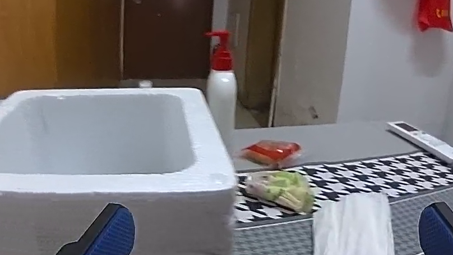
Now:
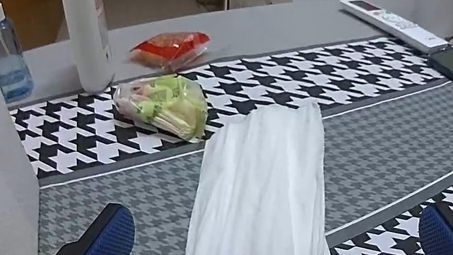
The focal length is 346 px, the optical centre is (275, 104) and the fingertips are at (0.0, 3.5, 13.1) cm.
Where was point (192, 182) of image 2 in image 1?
[307, 235]
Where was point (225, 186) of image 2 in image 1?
[334, 234]
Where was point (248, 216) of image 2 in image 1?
[352, 247]
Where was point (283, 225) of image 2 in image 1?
[372, 250]
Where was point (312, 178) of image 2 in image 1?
[385, 230]
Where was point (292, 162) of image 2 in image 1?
[373, 222]
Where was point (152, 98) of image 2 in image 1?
[276, 184]
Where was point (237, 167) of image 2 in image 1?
[341, 224]
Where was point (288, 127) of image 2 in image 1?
[369, 203]
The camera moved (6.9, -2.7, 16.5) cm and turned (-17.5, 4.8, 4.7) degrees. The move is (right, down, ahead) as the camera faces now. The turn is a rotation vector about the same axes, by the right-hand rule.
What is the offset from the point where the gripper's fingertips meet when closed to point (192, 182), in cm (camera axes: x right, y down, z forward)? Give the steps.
Match in image 1: (307, 235)
Lens distortion: too large to triangulate
Depth by eye ~ 23.5 cm
Right of the camera ~ -5.9 cm
Down from the camera ~ 5.5 cm
Offset = (right, down, depth) - fingertips = (-5.9, 5.5, 23.5) - (0.0, 3.5, 13.1) = (-5.9, 2.0, 10.4) cm
Would the fingertips close on that exact spot? no
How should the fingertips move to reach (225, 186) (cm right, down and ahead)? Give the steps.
Match in image 1: (334, 234)
Lens distortion: too large to triangulate
Depth by eye ~ 20.1 cm
Right of the camera ~ -3.0 cm
Down from the camera ~ 4.9 cm
Offset = (right, down, depth) - fingertips = (-3.0, 4.9, 20.1) - (0.0, 3.5, 13.1) = (-3.0, 1.4, 7.0) cm
Would the fingertips close on that exact spot? no
